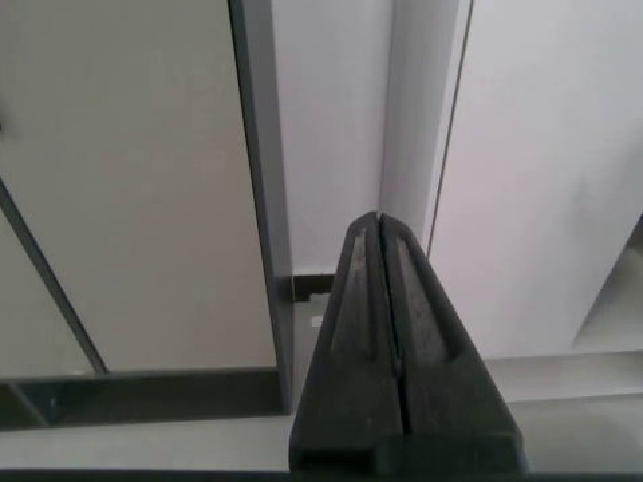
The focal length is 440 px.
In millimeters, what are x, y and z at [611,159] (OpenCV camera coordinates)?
(299, -84, 433)

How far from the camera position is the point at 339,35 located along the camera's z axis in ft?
2.02

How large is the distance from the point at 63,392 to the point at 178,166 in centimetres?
48.3

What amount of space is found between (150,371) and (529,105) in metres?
0.57

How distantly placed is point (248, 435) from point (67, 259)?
0.38 m

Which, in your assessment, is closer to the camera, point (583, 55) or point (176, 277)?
point (583, 55)

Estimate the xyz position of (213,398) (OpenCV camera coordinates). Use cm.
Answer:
(-16.7, 24.5, 68.5)

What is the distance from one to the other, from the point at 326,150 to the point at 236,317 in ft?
1.03

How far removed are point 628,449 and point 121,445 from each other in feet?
2.58

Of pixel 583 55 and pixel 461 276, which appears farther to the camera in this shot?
pixel 461 276

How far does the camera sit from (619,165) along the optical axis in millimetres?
438

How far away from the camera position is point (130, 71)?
376 mm

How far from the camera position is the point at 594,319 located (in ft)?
2.21

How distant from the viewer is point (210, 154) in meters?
0.42

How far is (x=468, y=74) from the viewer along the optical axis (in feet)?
1.25

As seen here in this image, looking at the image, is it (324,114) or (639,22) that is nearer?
(639,22)

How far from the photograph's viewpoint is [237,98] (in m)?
0.39

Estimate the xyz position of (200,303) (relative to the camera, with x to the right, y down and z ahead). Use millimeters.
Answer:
(-146, 76, 536)

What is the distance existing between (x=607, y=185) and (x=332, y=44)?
1.316 ft

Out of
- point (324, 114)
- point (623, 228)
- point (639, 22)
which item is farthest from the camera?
point (324, 114)

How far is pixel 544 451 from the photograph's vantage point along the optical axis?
0.65m

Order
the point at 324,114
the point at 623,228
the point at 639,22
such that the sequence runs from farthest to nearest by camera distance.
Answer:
the point at 324,114 > the point at 623,228 > the point at 639,22

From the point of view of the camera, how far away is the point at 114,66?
374 mm
